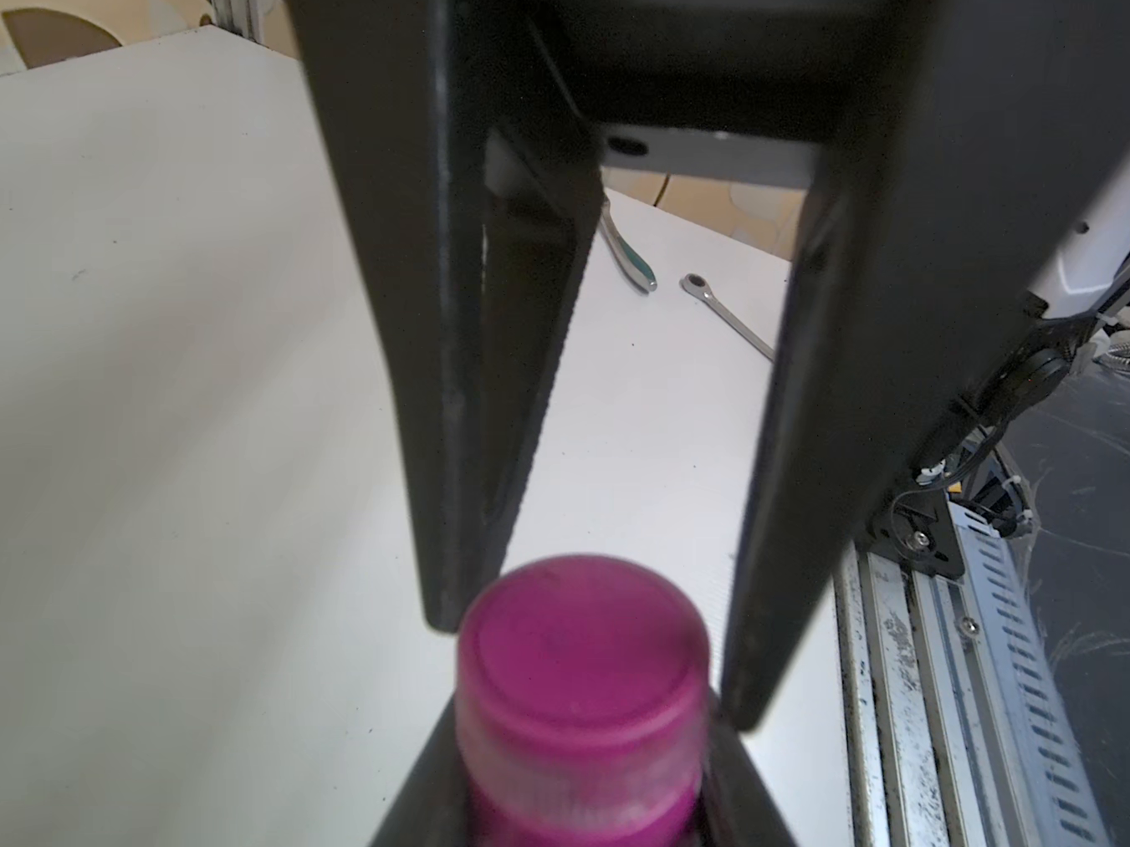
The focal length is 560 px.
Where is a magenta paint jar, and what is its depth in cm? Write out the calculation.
Location: (584, 646)
Edge pixels: (456, 727), (706, 727)
Size in the image = 706 - 456 = 250 px
Real size ≈ 3.1 cm
Distance from the camera = focal length · real size / size in the image = 560 · 3.1 / 250 = 6.9 cm
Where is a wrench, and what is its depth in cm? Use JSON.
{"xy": [696, 284], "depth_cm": 50.0}
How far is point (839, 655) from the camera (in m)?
0.30
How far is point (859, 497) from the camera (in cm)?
6.7
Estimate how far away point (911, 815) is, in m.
0.26
